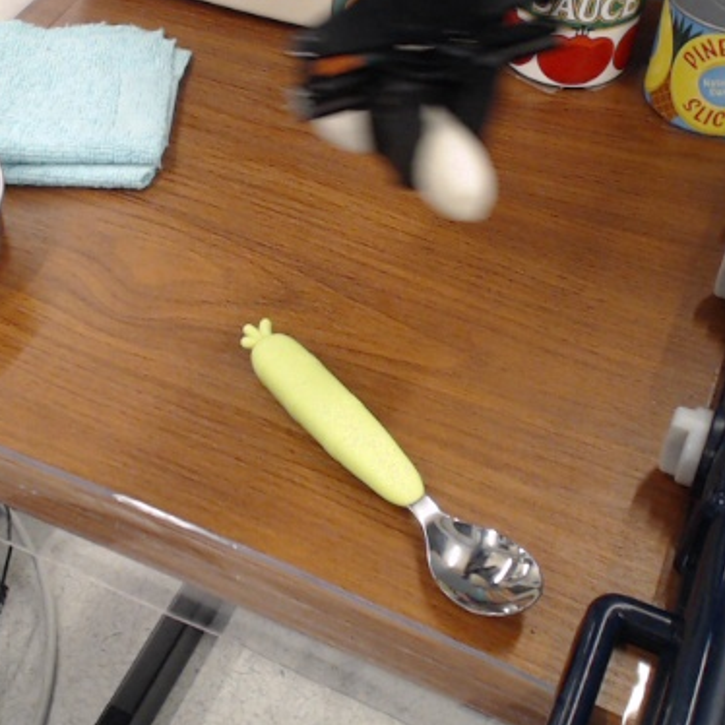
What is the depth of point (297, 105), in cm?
39.1
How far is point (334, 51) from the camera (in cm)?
37.4
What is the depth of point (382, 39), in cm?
37.6
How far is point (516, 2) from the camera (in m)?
0.39
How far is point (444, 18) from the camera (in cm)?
37.8
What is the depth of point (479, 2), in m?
0.38
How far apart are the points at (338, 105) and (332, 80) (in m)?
0.009
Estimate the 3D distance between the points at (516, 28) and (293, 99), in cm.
8.4
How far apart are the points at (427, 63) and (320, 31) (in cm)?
4.1
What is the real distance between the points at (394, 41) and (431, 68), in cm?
2.7
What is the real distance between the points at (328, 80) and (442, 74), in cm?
4.1
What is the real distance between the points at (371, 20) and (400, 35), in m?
0.01
